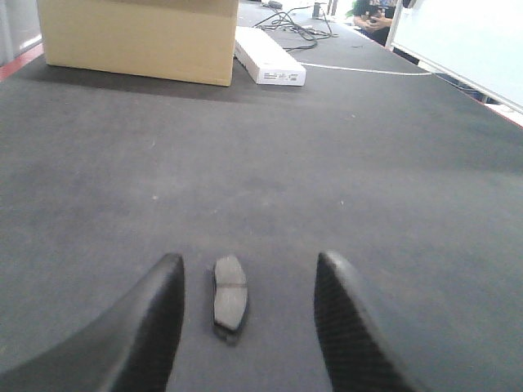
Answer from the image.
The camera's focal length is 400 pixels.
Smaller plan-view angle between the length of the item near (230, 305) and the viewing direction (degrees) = 11
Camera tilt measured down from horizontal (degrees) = 32
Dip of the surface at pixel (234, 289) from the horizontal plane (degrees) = 2
